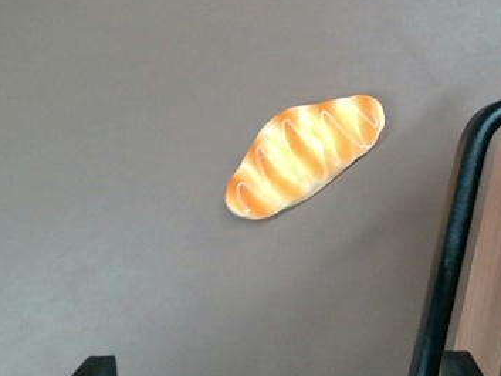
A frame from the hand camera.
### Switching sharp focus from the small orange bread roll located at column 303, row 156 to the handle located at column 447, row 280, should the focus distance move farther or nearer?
Nearer

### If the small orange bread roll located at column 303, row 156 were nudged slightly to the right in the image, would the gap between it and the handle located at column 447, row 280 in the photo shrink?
Yes

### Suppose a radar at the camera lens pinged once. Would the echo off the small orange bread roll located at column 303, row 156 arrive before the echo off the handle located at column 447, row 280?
No

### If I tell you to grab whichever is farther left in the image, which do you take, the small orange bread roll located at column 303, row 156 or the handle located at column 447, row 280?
The small orange bread roll

